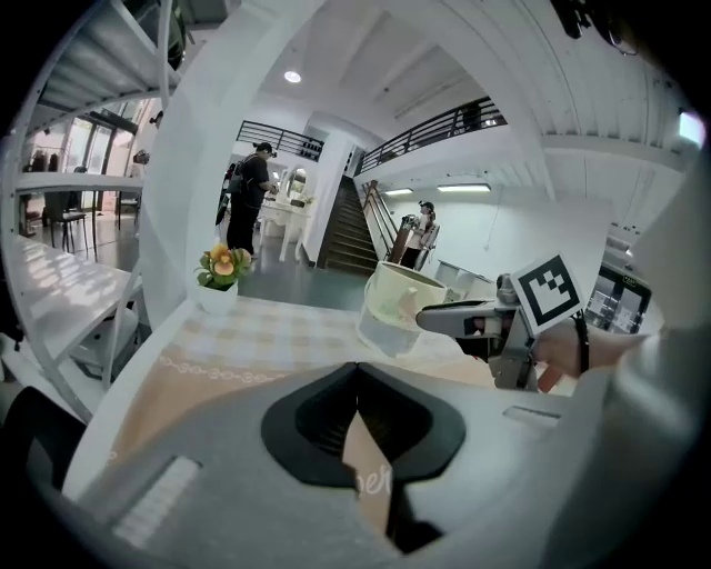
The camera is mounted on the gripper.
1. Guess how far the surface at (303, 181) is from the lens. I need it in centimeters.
It's roughly 256.2 cm from the lens.
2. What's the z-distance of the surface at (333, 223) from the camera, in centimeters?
Close to 242.3 cm.
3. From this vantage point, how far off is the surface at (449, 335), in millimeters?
Maybe 178 mm.
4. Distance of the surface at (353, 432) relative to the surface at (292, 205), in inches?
Looks like 109.1 in.
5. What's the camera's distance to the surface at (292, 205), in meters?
Roughly 2.377 m.
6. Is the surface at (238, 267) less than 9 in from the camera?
nope
